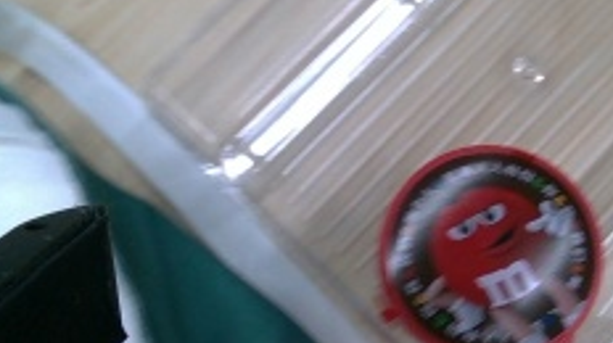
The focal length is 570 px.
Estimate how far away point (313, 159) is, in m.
0.252
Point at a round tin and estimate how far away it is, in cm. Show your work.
Pixel: (492, 249)
Opposite edges: (381, 254), (601, 254)
Span in pixels = 601 - 381 = 220 px
Actual span: about 6.3 cm
Distance from the camera = focal length * actual span / span in pixels = 570 * 6.3 / 220 = 16.3 cm
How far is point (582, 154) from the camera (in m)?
0.247
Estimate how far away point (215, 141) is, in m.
0.255
